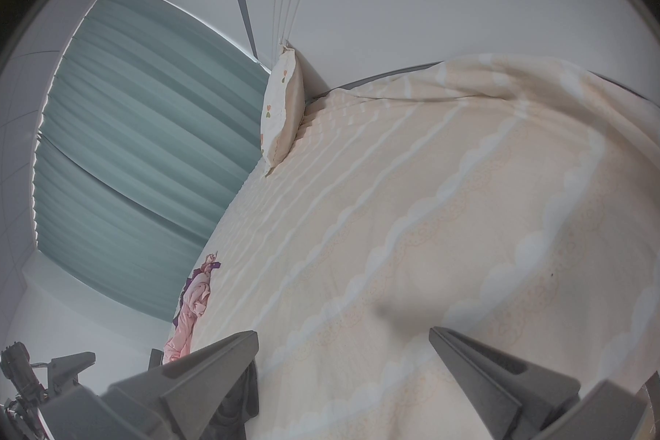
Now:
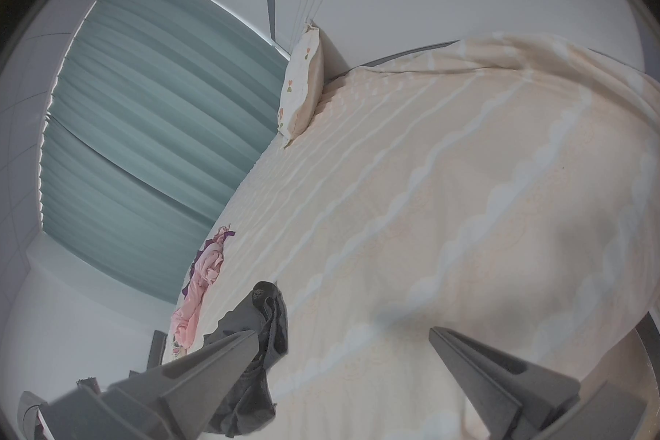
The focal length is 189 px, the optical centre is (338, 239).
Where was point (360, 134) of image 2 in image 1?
[330, 178]
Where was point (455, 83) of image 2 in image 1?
[433, 117]
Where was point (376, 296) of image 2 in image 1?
[326, 389]
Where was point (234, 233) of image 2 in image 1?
[219, 265]
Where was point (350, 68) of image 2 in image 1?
[329, 89]
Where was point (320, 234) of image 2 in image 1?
[285, 300]
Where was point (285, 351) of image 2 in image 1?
[257, 412]
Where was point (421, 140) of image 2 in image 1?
[387, 202]
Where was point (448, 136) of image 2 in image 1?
[416, 203]
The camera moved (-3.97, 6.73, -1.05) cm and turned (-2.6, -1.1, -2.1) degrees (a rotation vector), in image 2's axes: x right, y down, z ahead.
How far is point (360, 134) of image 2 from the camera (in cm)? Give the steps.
Match in image 1: (330, 178)
Lens distortion: too large to triangulate
Estimated depth ≈ 29.0 cm
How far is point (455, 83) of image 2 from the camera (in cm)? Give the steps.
Match in image 1: (433, 117)
Lens distortion: too large to triangulate
Estimated depth ≈ 18.9 cm
